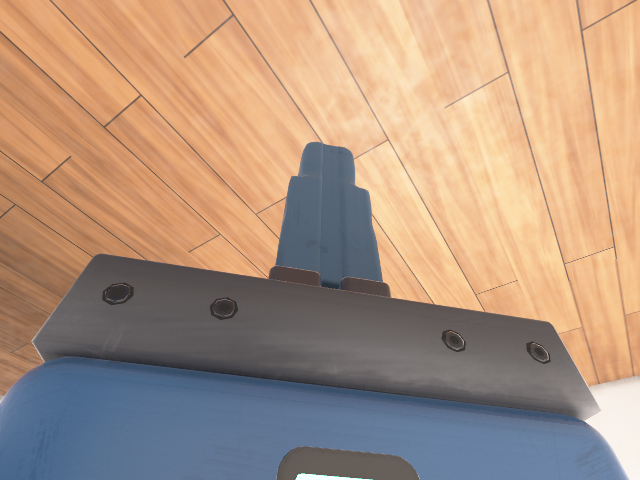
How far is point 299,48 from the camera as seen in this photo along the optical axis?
66.9 cm

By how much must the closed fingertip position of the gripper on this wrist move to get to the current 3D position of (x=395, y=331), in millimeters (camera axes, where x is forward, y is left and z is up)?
(-86, -13, -46)

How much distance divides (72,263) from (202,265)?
1.314 feet

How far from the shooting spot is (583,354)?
1340 millimetres

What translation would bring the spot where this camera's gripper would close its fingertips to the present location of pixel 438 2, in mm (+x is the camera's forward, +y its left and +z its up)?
(466, -208, 391)

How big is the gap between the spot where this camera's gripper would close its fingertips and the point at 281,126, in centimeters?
66.5

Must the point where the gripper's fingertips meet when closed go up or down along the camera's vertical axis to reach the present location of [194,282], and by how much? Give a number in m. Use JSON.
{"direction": "down", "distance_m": 0.036}

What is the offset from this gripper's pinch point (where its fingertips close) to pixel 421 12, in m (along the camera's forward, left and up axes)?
(0.476, -0.181, 0.380)

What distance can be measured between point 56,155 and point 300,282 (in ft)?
3.267

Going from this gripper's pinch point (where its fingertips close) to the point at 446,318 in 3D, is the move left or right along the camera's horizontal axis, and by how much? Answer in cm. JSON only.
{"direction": "right", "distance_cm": 2.4}

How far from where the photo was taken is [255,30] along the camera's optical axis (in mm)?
651

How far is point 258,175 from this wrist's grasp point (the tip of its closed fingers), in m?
0.731

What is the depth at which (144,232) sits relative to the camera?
982 millimetres

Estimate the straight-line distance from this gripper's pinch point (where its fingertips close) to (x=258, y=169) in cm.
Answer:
72.2

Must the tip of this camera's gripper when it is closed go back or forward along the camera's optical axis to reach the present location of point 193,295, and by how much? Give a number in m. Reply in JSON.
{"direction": "back", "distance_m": 0.089}

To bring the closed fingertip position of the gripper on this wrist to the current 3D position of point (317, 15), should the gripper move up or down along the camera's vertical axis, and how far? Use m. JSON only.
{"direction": "up", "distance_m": 0.379}

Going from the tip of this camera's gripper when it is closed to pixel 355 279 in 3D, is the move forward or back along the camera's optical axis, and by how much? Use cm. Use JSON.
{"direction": "back", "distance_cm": 6.6}

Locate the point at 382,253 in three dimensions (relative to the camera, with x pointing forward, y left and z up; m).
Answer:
(1.016, -0.182, -0.039)

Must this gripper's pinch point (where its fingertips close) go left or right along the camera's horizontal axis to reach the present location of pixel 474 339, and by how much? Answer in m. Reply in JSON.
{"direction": "right", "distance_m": 0.029}

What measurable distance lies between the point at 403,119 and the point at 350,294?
29.83 inches
